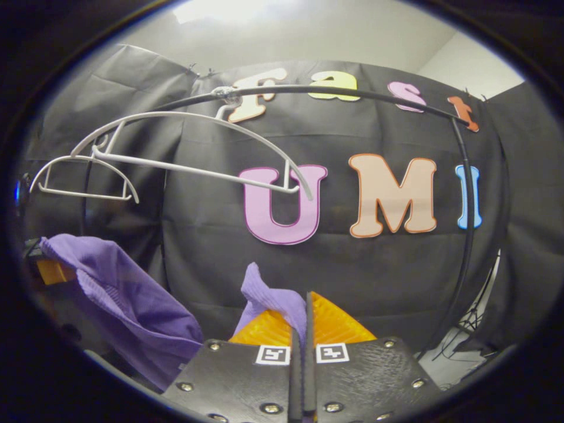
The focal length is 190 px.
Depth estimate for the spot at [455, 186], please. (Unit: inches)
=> 19.3
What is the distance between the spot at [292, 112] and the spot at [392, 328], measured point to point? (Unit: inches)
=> 40.6
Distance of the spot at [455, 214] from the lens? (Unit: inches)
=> 19.3
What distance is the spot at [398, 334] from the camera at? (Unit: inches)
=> 18.9
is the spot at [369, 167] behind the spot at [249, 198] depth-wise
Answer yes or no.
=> no
